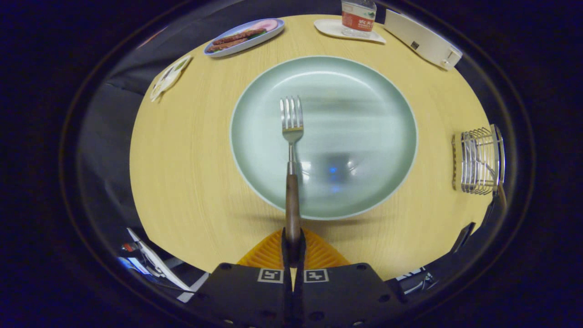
1. Judging from the image, how far is the pale green plate at (x=255, y=91) from the round wooden table at (x=182, y=173)? Tell me briefly.
approx 18.6 cm
2. Need depth of the pale green plate at (x=255, y=91) from the camera. Answer in a sentence.
It's roughly 15.2 cm from the lens.
3. Does the fork at (x=292, y=150) appear deeper in the image than the round wooden table at (x=182, y=173)?
no
4. Tell me the distance from the camera to the spot at pixel (x=388, y=120). Tell me briefly.
Approximately 14.0 cm.
5. How far back from the lens is the spot at pixel (x=173, y=189)? Answer in a sentence.
That's 19.3 cm.
